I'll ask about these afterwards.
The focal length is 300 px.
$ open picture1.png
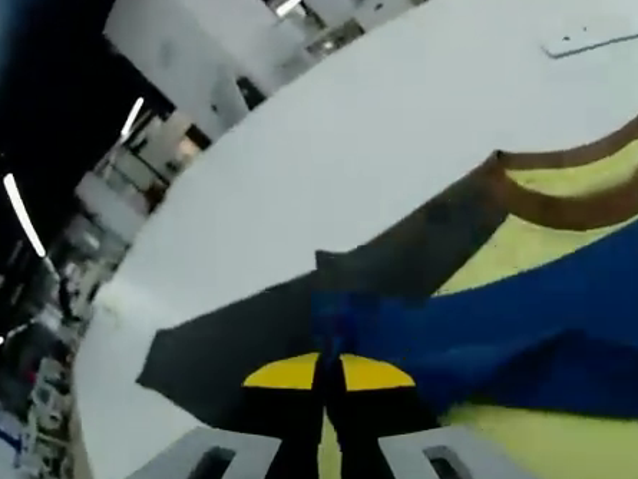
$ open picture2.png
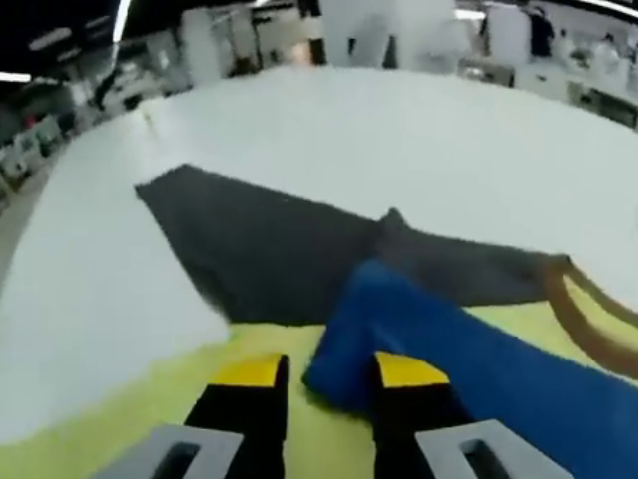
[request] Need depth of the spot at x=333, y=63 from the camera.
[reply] ~2798 mm
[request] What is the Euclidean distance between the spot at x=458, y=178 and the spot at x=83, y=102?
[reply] ~5628 mm
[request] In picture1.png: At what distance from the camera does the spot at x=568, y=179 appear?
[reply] ~121 mm
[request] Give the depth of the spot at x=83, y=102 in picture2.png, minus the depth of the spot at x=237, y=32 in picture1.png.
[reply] 1362 mm
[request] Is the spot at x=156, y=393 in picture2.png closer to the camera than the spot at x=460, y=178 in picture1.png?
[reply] yep
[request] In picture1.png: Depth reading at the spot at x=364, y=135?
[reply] ~323 mm
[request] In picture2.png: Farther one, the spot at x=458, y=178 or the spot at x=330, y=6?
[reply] the spot at x=330, y=6
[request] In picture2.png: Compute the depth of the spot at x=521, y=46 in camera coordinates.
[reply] ~1442 mm
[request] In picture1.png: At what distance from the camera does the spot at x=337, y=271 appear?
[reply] ~210 mm
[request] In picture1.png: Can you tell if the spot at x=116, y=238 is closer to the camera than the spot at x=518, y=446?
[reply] nope
